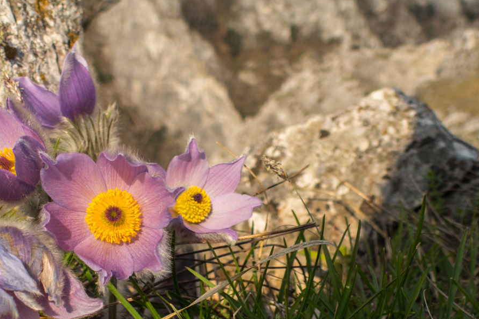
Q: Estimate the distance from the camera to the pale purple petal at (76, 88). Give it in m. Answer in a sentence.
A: From the viewpoint of this photo, the pale purple petal at (76, 88) is 0.242 m away.
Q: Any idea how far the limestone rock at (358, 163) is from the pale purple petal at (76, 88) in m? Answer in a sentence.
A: In the real scene, the limestone rock at (358, 163) and the pale purple petal at (76, 88) are separated by 0.271 m, point to point.
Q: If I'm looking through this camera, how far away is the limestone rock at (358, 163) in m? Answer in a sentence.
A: The distance from the camera to the limestone rock at (358, 163) is 0.404 m.
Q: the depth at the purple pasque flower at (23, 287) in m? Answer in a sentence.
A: Judging by eye, the purple pasque flower at (23, 287) is 0.183 m from the camera.
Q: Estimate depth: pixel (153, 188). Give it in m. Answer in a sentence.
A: Pixel (153, 188) is at a depth of 0.217 m.
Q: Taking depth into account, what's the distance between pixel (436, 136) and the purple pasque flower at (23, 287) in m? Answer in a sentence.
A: The distance of pixel (436, 136) from the purple pasque flower at (23, 287) is about 0.369 m.
